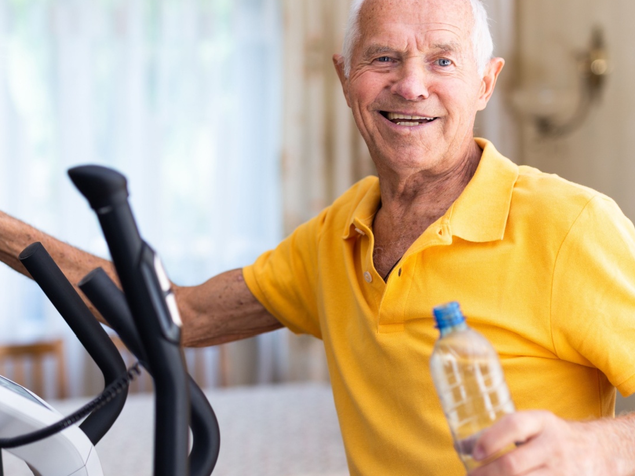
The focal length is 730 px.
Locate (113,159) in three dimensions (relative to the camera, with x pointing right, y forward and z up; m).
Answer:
(-0.97, 3.46, 0.37)

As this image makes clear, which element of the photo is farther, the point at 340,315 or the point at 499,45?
the point at 499,45

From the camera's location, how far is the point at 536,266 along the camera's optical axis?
3.10 ft

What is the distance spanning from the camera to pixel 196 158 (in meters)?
3.56

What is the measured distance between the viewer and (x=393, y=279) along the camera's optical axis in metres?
1.04

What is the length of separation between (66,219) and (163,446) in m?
2.95

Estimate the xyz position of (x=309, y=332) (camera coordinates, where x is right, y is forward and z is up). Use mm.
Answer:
(-16, 1367, -177)

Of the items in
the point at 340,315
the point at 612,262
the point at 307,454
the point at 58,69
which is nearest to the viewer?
the point at 612,262

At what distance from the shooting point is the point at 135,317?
2.03ft

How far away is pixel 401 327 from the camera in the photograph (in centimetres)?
104

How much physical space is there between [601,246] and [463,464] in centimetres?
33

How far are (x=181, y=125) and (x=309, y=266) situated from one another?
240 cm

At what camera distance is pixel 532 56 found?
11.7 feet

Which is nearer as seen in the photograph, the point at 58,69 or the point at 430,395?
the point at 430,395

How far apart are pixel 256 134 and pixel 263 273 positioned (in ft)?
7.79

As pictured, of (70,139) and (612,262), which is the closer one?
(612,262)

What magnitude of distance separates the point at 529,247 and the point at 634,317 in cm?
16

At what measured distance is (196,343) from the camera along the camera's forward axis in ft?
4.41

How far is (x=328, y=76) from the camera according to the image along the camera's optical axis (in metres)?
3.57

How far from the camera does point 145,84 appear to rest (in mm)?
3487

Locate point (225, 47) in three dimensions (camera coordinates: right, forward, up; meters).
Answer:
(-0.45, 3.56, 0.93)

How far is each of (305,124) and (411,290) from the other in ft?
8.65

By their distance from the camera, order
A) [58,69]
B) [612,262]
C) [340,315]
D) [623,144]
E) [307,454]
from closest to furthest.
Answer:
[612,262] → [340,315] → [307,454] → [623,144] → [58,69]
